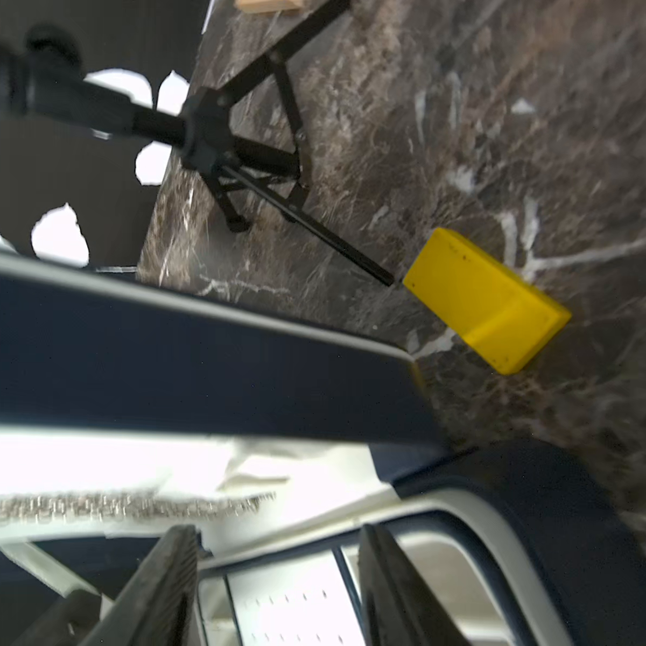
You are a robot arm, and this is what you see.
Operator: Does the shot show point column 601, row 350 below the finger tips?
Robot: no
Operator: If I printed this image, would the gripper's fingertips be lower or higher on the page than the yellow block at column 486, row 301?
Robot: lower
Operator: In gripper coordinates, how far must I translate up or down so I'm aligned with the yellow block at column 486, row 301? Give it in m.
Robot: 0.033 m up
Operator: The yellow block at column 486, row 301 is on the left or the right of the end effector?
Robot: right
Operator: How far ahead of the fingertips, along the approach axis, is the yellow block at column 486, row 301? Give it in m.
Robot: 0.073 m
